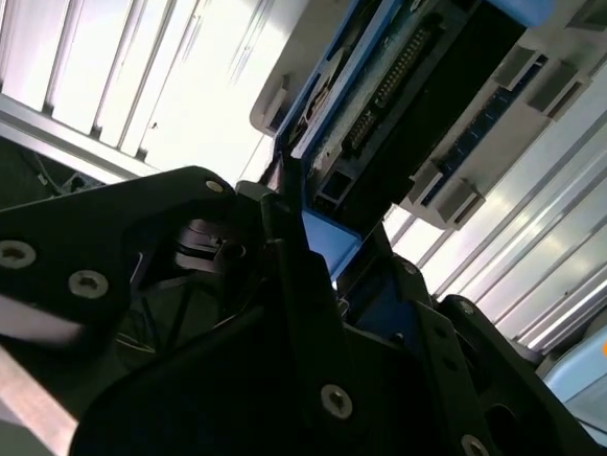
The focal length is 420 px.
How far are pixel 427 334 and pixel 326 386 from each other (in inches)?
1.37

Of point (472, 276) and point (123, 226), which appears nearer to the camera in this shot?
point (123, 226)

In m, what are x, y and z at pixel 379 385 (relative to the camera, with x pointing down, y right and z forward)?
(0.030, 0.015, 0.080)

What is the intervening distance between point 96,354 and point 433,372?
0.061 meters

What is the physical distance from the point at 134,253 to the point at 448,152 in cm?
30.7

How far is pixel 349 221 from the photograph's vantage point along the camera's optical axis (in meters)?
0.127

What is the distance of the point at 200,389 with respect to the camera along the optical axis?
0.064m

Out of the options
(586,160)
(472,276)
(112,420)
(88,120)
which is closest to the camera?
(112,420)

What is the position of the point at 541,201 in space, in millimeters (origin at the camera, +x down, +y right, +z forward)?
(-24, 218, 380)

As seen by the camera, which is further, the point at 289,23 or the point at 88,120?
the point at 88,120

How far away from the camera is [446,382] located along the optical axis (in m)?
0.080

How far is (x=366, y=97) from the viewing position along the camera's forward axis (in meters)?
0.119

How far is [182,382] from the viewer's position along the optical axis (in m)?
0.064

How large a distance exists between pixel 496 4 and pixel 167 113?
0.945 feet

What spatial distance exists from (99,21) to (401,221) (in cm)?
29.7

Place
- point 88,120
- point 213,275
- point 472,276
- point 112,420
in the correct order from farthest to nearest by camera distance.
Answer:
point 472,276, point 88,120, point 213,275, point 112,420

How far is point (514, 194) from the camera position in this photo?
376 millimetres

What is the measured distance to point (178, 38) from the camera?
30.7 cm

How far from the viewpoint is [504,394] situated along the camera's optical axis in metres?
0.097

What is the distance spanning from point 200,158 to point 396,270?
273 mm

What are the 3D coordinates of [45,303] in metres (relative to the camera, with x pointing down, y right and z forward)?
(0.011, -0.038, 0.060)

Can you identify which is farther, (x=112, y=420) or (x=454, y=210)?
(x=454, y=210)

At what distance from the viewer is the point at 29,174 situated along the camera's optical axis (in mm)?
1235
